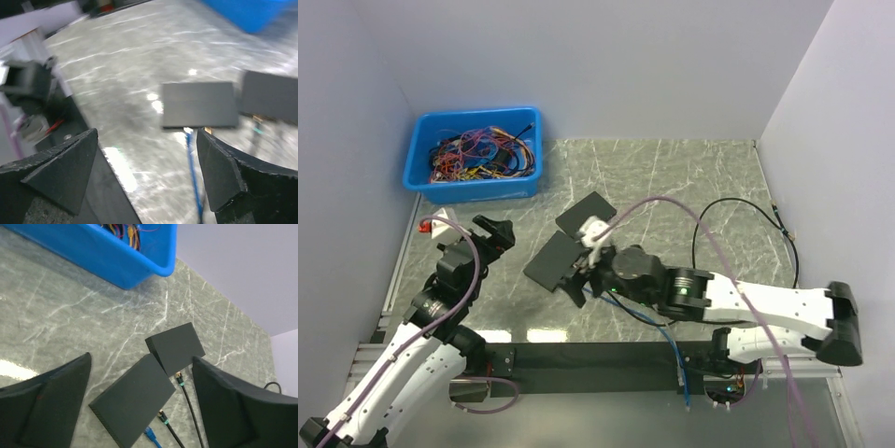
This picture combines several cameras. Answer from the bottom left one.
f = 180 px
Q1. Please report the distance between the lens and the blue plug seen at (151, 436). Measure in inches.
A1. Looks like 14 in.

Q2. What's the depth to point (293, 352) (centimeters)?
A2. The camera is 80 cm from point (293, 352).

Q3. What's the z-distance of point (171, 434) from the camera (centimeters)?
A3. That's 39 cm.

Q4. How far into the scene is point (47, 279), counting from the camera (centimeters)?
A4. That's 34 cm.

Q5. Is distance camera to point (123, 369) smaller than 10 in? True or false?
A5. false

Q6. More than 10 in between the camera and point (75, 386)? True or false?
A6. false

